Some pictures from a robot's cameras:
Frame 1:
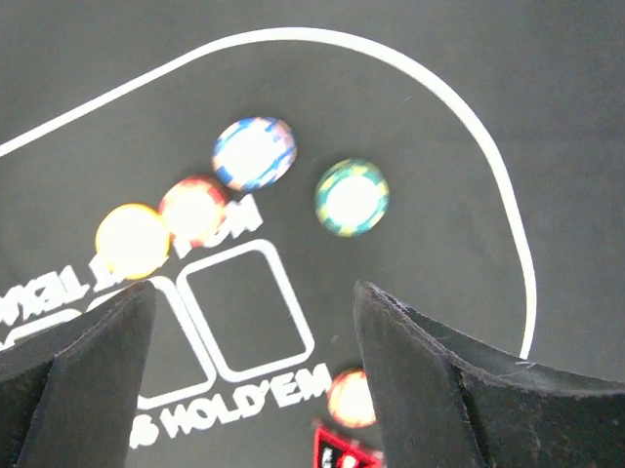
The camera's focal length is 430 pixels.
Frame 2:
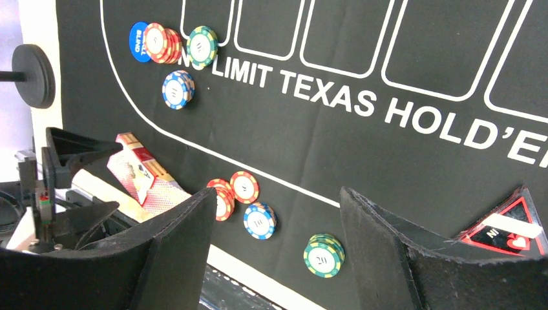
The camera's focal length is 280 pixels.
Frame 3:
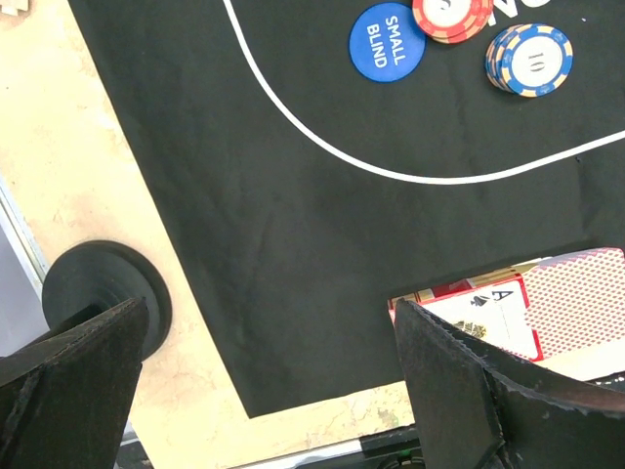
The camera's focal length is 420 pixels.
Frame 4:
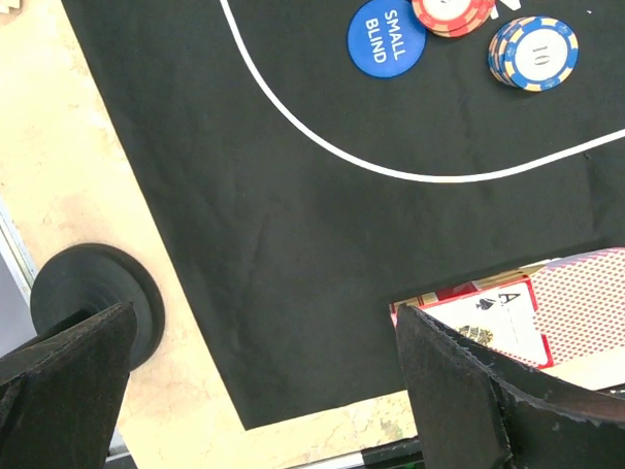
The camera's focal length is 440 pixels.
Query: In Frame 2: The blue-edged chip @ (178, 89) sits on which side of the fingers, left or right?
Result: left
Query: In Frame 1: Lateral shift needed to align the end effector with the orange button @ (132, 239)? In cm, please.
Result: 8.4 left
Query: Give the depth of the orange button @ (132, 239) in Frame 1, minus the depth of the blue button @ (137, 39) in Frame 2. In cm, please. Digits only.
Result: -6.3
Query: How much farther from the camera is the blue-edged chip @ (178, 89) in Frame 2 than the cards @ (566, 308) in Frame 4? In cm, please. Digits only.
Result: 4.9
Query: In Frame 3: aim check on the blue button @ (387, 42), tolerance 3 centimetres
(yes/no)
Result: No.
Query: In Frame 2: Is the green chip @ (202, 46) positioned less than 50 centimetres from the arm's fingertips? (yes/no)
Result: Yes.
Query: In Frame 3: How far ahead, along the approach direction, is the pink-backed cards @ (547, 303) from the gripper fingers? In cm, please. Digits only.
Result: 7.2
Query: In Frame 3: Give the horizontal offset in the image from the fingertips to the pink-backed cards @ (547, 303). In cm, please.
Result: 17.8 right
